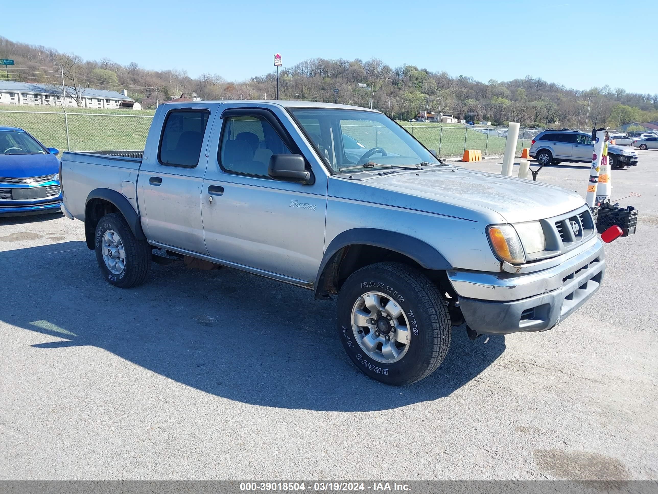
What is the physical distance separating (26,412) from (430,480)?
8.40 feet

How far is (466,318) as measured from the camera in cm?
334

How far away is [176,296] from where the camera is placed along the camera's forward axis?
18.0ft

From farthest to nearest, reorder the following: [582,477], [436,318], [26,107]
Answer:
[26,107], [436,318], [582,477]

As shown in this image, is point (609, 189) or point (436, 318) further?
point (609, 189)

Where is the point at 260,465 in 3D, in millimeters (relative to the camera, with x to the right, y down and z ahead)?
(-376, 1201, 2809)

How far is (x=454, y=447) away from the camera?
301cm

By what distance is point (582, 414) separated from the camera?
3.37m

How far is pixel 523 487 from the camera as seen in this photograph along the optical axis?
2.66m

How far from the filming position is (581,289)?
385cm

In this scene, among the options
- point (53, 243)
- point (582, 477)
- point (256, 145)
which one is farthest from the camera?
point (53, 243)

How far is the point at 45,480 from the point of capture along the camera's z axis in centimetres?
268

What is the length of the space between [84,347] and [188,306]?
1.18 m

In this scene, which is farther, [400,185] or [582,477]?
[400,185]

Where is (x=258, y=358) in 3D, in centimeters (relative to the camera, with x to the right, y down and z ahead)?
(-56, 90, 410)

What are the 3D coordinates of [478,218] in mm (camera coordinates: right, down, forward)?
(937, -179, 3203)

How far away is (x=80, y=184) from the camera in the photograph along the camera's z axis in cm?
603

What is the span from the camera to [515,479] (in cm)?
273

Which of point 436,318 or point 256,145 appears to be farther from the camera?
point 256,145

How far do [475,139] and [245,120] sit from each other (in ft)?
141

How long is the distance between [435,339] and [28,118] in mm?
46558

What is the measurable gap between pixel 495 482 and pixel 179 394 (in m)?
2.12

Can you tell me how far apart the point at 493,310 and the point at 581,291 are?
41.6 inches
